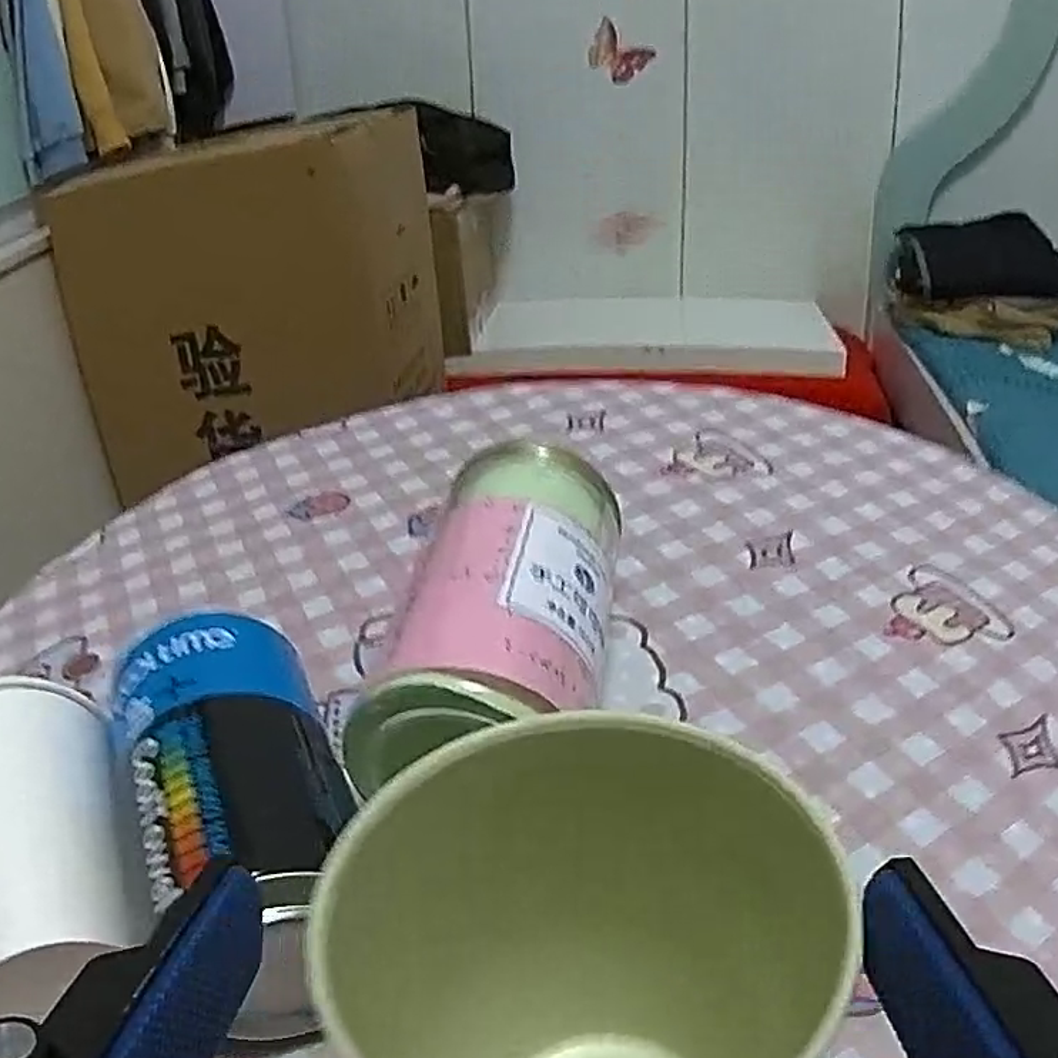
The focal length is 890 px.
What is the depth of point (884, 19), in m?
1.229
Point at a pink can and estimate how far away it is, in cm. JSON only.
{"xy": [496, 638], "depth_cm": 23.1}
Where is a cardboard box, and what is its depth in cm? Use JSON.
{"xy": [465, 226], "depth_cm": 135.3}
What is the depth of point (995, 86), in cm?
125.0
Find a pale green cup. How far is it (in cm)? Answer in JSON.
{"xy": [592, 933], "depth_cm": 17.3}
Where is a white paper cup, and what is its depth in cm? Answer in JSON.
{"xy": [13, 760], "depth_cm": 20.8}
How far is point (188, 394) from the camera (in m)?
1.068
